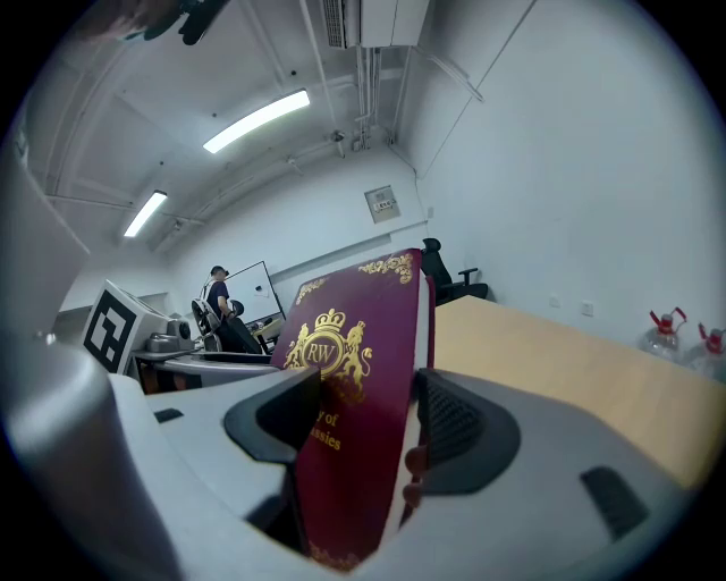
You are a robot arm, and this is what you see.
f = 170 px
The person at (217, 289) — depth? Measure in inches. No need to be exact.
approximately 64 in

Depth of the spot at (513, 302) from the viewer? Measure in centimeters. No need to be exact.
approximately 137 cm

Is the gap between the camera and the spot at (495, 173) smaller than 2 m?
yes

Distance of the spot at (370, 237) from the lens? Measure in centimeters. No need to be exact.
approximately 263 cm

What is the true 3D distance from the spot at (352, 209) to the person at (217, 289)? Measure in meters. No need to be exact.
approximately 2.19 m

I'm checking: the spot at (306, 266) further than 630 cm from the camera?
no

